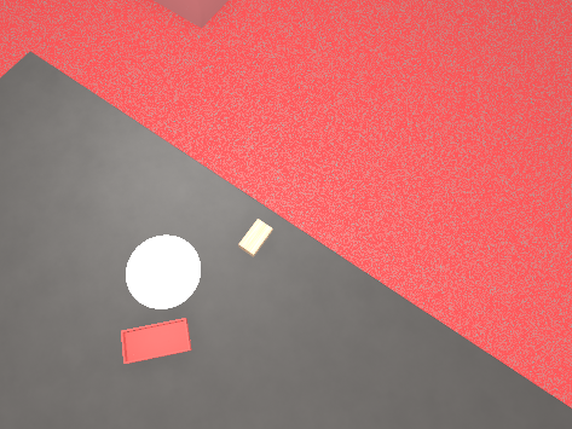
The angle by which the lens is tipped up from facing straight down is 21°.
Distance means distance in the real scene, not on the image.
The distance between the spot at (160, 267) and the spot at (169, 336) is 13.2 centimetres.
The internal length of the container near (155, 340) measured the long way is 11.3 centimetres.
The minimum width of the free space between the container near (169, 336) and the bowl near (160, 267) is 3.3 centimetres.
